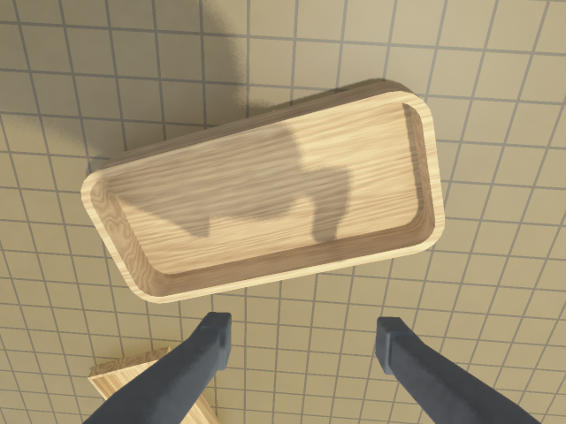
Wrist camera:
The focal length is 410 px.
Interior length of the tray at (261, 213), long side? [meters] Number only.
0.190
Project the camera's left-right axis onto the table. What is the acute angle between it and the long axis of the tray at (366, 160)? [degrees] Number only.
16
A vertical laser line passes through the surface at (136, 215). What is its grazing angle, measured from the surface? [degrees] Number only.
90
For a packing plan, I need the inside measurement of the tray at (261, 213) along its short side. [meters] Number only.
0.086
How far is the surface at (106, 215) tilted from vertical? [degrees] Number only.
0
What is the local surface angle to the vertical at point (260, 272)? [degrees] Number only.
1
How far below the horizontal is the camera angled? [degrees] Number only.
63
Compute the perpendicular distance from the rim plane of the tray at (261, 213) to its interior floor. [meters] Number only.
0.025
